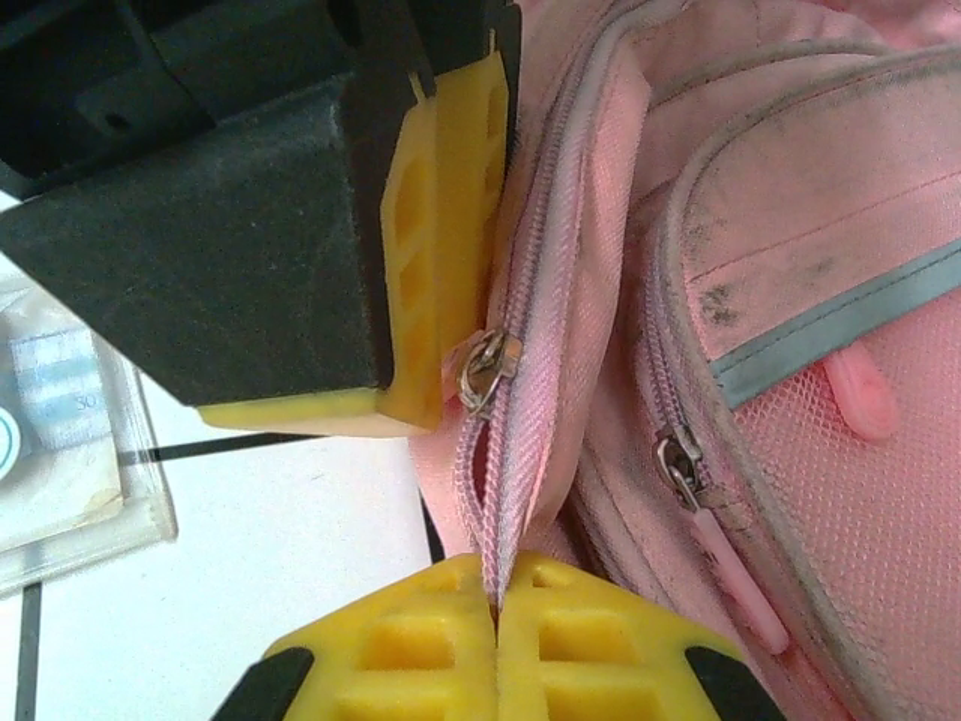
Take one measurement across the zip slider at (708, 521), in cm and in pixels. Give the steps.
True span ~ 4.2 cm
Edges: (665, 432), (771, 652)
Span in the image = sqrt((771 - 665)**2 + (652 - 432)**2) = 244 px
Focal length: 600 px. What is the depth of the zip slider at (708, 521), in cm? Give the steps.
Distance from the camera = focal length * true span / span in the image = 600 * 4.2 / 244 = 10.3 cm
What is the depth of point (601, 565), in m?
0.106
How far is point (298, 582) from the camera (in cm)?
15.4
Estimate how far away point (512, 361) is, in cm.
8.5
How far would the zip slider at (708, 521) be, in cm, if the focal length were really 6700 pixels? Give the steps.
Distance from the camera = focal length * true span / span in the image = 6700 * 4.2 / 244 = 115.3 cm
